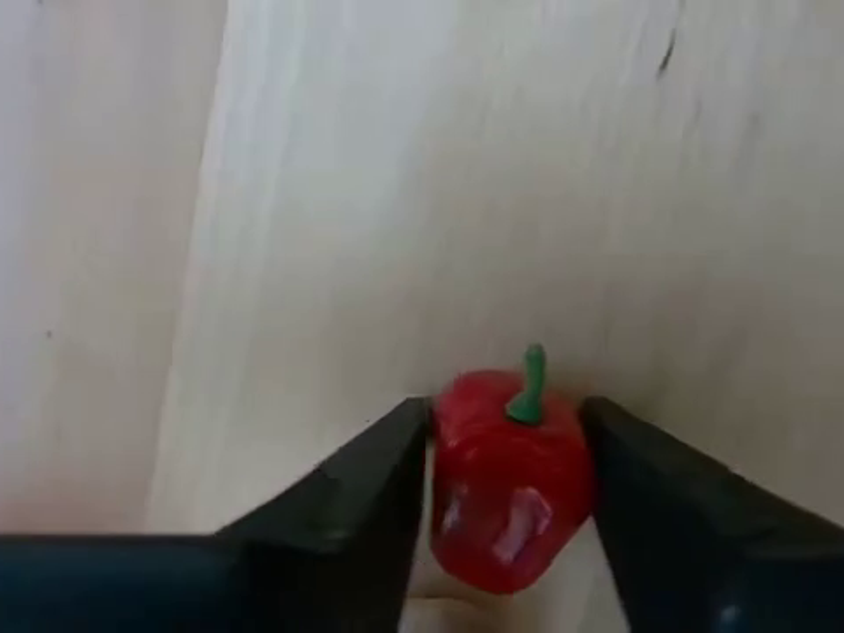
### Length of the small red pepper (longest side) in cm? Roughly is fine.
4

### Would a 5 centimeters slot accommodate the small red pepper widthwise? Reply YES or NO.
YES

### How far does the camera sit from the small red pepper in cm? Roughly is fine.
9

